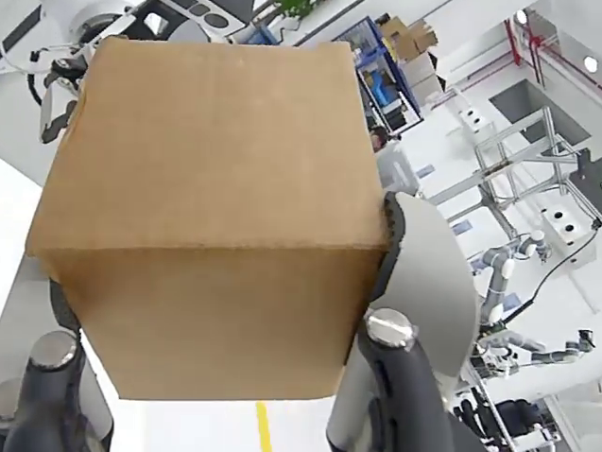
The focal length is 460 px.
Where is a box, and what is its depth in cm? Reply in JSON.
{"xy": [209, 225], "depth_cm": 9.9}
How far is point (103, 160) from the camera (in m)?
0.109
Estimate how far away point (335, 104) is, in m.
0.124
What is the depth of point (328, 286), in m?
0.108
